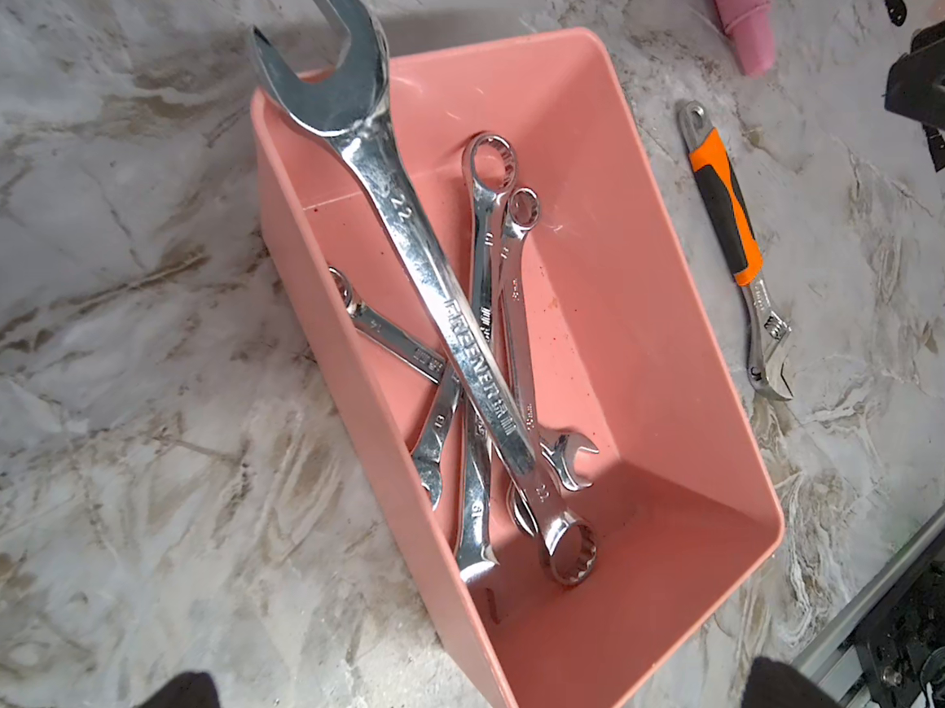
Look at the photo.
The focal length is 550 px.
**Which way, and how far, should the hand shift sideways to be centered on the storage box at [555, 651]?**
right 3.1 centimeters

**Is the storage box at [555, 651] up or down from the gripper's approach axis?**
down

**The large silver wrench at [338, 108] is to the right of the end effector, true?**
no

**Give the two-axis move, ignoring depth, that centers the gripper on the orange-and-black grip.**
right 15.3 centimeters / up 4.4 centimeters

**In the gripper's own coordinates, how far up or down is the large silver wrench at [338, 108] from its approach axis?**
up 8.3 centimeters

